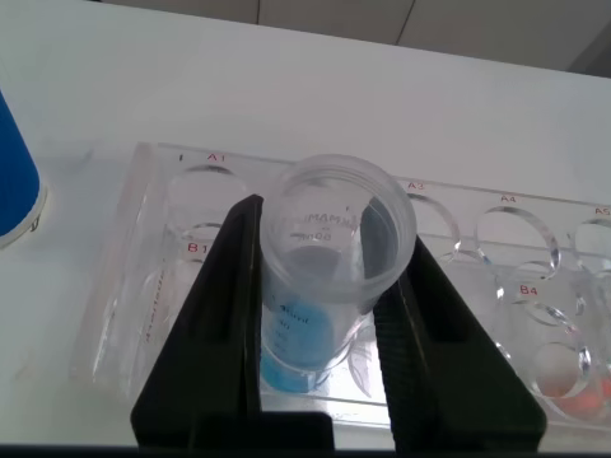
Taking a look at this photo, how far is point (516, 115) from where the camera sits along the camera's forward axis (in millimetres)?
278

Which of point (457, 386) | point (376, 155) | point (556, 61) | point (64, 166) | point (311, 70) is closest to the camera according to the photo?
point (457, 386)

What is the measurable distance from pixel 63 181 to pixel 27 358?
0.090 metres

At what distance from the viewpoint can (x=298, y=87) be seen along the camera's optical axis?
0.855ft

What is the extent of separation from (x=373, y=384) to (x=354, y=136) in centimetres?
14.1

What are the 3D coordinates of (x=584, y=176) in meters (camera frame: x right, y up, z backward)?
(0.170, 0.032, -0.264)

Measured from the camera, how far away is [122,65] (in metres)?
0.247

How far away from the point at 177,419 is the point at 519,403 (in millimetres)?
55

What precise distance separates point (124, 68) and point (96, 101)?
31 millimetres

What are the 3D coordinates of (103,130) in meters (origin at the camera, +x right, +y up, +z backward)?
(-0.114, 0.056, -0.224)

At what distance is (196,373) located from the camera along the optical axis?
69mm

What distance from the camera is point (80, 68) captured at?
24.1cm

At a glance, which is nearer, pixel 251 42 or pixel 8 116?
pixel 8 116

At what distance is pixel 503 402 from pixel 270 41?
0.865ft

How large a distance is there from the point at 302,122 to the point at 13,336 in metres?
0.185

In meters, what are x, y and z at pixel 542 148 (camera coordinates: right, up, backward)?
(0.148, 0.051, -0.269)

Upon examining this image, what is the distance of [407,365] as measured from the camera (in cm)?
8.4

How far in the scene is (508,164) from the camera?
0.848 ft

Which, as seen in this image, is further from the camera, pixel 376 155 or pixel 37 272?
pixel 376 155

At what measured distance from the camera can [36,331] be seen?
170 mm

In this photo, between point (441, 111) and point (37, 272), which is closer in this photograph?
point (37, 272)

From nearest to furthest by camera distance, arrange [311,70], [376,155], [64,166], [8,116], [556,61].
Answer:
1. [8,116]
2. [64,166]
3. [376,155]
4. [311,70]
5. [556,61]

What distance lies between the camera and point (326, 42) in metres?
0.282
